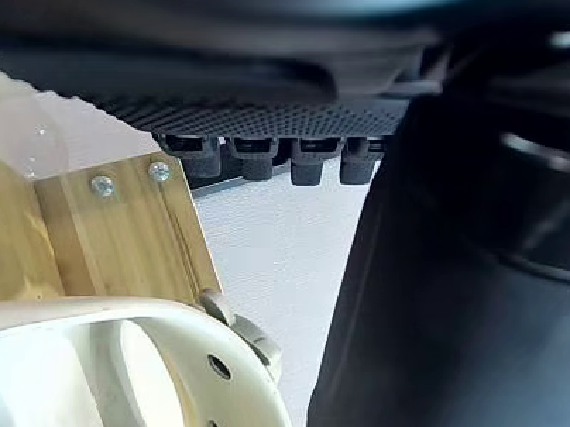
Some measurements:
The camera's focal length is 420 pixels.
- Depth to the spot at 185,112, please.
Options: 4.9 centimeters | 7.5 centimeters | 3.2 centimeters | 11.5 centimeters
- 7.5 centimeters
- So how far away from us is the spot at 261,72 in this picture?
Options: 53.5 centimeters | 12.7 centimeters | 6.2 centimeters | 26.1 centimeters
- 6.2 centimeters
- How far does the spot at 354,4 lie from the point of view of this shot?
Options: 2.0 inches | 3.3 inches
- 2.0 inches
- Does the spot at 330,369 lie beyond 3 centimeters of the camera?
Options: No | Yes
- Yes
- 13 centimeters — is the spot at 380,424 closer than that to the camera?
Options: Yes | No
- Yes
